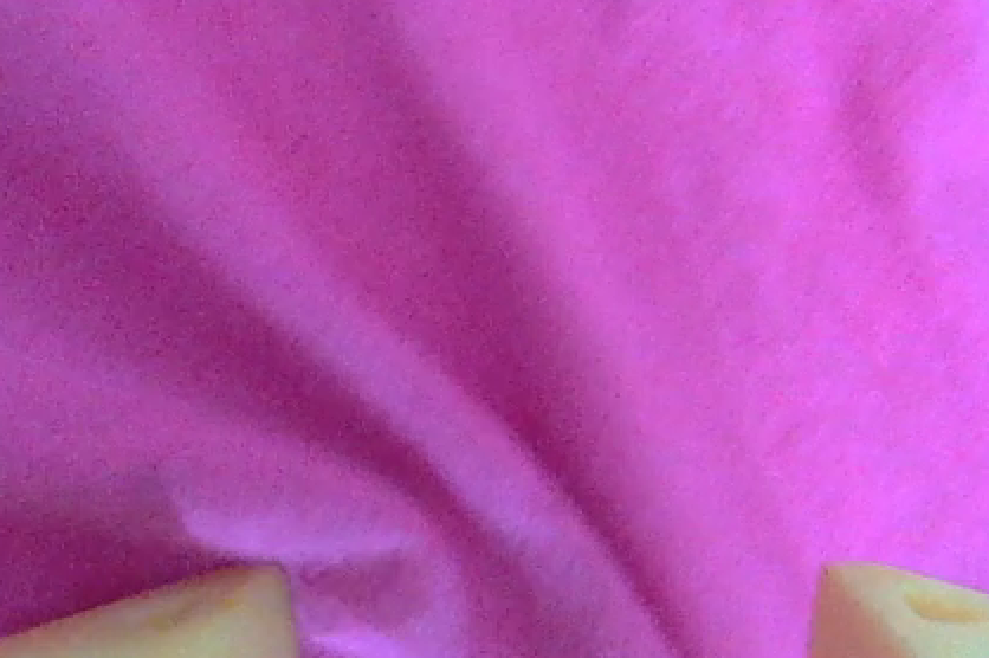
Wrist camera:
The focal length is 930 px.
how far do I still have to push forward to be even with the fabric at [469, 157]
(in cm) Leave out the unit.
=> 2.6
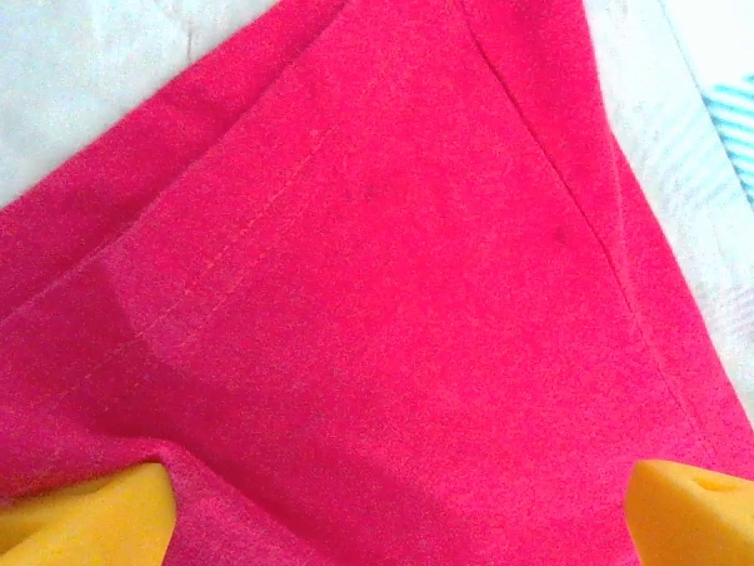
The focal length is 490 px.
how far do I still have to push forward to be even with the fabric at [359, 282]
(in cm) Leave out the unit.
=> 4.2
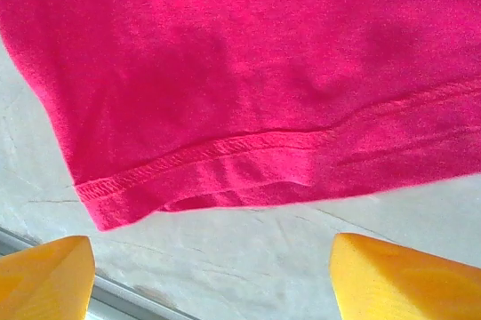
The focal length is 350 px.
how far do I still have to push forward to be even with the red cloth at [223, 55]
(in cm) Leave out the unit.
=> 6.9
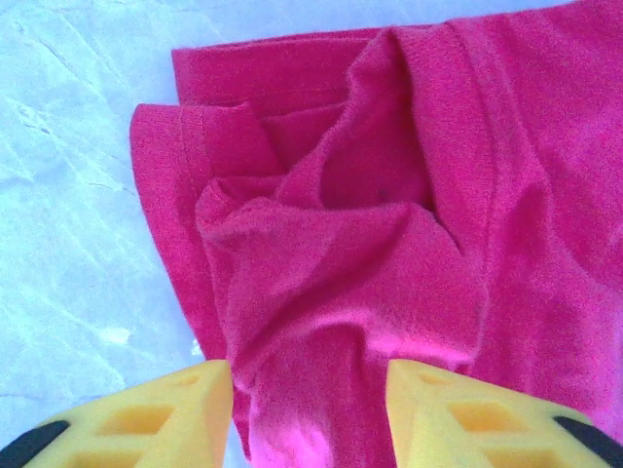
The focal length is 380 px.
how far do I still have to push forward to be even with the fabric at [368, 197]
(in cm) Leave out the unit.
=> 4.9
